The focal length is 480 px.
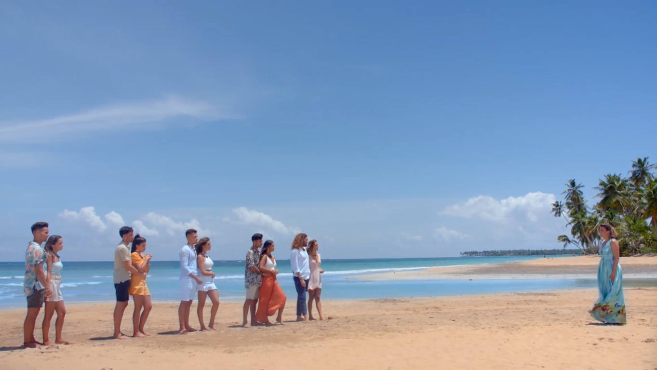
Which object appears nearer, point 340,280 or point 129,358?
point 129,358

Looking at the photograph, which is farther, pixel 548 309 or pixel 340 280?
pixel 340 280

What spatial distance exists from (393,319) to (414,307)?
307cm

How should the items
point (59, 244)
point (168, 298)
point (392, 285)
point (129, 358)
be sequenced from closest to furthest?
point (129, 358) < point (59, 244) < point (168, 298) < point (392, 285)

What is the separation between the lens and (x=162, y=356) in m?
6.23

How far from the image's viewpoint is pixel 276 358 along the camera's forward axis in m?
6.05

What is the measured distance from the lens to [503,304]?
12430 mm

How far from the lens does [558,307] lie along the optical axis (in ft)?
36.7

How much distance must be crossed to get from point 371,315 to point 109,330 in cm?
528

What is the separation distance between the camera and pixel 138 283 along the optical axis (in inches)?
304

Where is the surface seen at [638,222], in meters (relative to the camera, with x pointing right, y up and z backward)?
(31.36, -3.83, -48.41)

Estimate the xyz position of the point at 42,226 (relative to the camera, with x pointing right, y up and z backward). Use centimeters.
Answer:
(-414, -60, -692)

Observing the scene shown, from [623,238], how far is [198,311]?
169ft

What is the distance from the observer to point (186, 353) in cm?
645

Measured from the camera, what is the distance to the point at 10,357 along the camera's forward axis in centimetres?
631

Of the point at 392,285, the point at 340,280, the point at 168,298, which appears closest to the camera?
the point at 168,298

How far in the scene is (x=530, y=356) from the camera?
597 cm

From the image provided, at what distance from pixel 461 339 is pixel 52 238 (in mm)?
6308

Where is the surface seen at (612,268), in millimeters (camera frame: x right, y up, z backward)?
(4864, -1424, -8195)

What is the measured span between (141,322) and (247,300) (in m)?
1.97

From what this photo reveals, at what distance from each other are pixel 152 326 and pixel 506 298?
983 cm

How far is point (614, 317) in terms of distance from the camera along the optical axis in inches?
318

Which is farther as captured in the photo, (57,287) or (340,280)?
(340,280)
